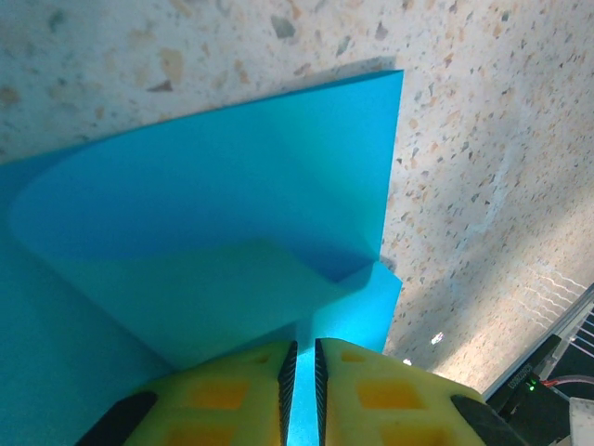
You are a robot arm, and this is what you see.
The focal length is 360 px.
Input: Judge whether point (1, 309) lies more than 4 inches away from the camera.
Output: no
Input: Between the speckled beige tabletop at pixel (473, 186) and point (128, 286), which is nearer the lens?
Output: Should be point (128, 286).
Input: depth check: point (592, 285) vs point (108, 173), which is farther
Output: The more distant is point (592, 285).
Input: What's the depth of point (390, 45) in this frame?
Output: Roughly 2.6 inches.
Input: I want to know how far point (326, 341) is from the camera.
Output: Point (326, 341) sits about 3.3 inches away.
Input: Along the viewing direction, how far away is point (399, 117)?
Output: Roughly 3.1 inches from the viewpoint.
